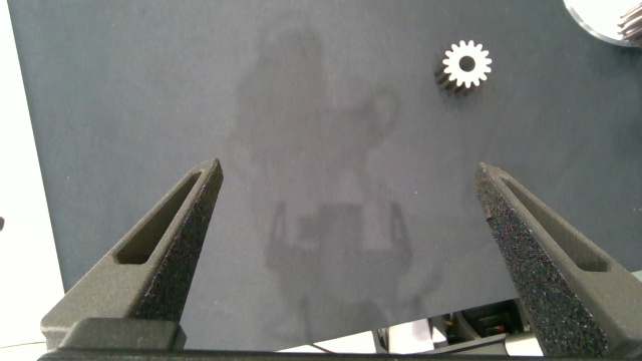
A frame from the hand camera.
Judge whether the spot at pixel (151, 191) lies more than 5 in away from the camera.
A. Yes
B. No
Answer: A. Yes
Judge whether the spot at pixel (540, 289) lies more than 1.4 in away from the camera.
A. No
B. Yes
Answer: B. Yes
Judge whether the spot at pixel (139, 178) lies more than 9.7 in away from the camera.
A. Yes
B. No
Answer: A. Yes
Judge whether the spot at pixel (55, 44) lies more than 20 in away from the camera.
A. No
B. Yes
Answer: A. No
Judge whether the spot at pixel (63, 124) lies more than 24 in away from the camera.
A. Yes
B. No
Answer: B. No
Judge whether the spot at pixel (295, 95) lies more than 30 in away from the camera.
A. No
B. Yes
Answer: A. No
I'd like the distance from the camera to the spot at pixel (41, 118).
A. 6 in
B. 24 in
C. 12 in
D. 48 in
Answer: C. 12 in
